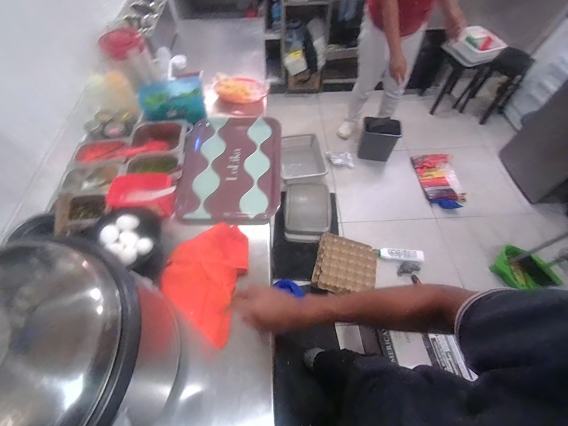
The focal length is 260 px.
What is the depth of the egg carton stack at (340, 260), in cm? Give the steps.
Edge pixels: (314, 264), (377, 264)
Actual size ≈ 33.0 cm
Apparent size = 377 − 314 = 63 px
Depth = focal length × actual size / apparent size = 260 × 33.0 / 63 = 136.2 cm
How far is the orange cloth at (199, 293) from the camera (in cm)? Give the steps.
Edge pixels: (236, 224), (204, 335)
Actual size ≈ 28.3 cm
Apparent size = √((236 − 204)² + (335 − 224)²) = 116 px
Depth = focal length × actual size / apparent size = 260 × 28.3 / 116 = 63.4 cm
